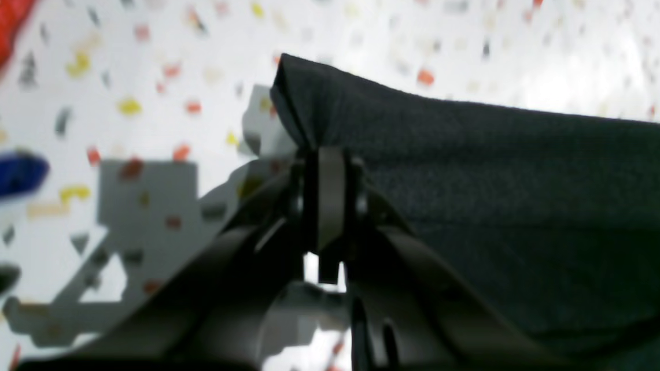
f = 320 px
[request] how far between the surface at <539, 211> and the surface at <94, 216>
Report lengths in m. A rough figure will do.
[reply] 0.23 m or so.
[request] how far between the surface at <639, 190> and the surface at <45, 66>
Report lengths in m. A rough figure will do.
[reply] 0.33 m or so.
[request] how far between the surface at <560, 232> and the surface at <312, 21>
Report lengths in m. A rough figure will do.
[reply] 0.18 m or so.
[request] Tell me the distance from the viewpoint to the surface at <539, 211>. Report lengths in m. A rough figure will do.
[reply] Around 0.17 m.
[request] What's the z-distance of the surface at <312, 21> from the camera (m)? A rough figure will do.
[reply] 0.19 m from the camera.
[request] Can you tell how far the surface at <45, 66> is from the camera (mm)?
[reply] Roughly 162 mm from the viewpoint.
